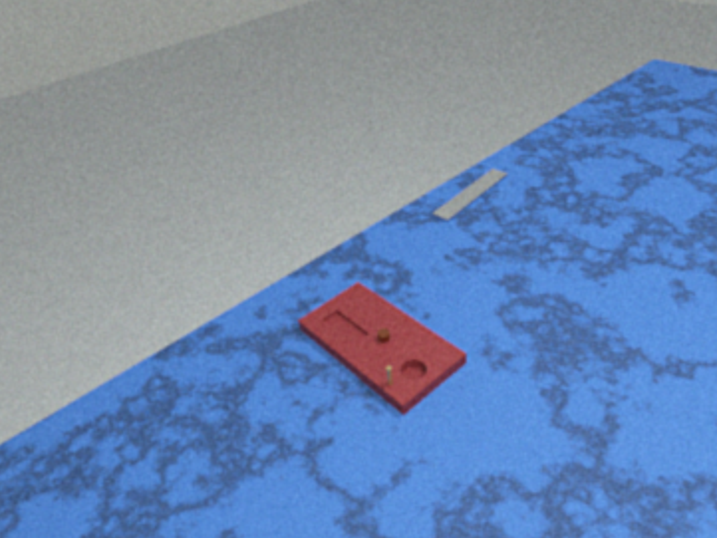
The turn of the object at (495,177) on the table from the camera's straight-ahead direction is 48 deg.
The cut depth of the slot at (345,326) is 0.2 in.
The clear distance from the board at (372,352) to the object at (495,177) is 6.7 in.
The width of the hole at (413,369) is 1.0 in.
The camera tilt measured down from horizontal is 38 deg.
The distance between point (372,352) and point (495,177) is 14.9 in.
